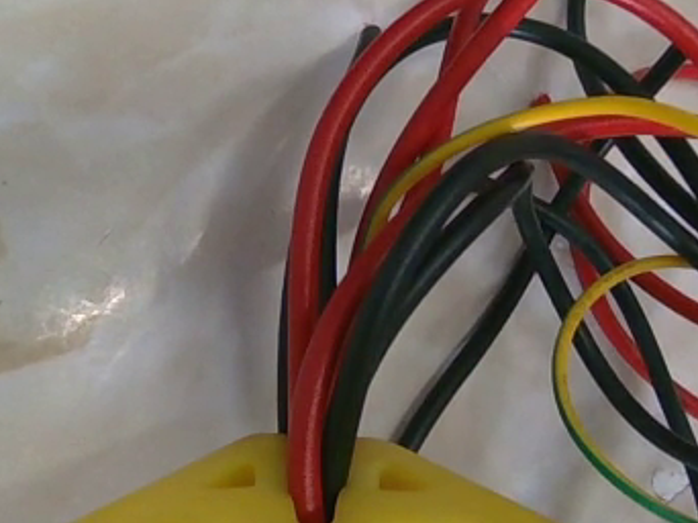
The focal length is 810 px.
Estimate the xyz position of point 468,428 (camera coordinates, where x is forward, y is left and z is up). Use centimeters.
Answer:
(12.7, -1.8, -2.5)

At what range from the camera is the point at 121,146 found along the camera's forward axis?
10.5 centimetres

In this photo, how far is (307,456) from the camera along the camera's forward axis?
0.252 ft

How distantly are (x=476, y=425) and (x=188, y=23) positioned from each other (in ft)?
0.245

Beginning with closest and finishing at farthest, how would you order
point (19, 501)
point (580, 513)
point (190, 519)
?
point (190, 519), point (19, 501), point (580, 513)

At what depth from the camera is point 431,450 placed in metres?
0.124

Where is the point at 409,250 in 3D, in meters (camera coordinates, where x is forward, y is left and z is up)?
(0.081, -0.006, 0.001)

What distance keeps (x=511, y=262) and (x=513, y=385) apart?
0.064 feet

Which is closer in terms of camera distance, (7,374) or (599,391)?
(7,374)

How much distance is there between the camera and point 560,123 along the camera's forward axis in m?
0.098

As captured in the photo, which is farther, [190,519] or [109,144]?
[109,144]

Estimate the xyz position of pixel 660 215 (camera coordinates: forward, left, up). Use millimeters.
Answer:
(103, -39, 6)

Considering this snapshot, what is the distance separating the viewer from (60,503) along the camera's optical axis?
9.8 cm

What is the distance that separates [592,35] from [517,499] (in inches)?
3.29

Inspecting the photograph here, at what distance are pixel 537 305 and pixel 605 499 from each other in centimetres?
3.4

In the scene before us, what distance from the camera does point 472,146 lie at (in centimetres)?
9.1

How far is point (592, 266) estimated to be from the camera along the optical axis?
0.136m

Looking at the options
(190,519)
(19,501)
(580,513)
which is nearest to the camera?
(190,519)

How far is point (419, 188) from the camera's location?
3.64 inches

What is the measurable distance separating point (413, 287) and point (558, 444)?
0.065 m

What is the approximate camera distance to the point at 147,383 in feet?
0.342

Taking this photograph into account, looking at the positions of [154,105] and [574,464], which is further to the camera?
[574,464]
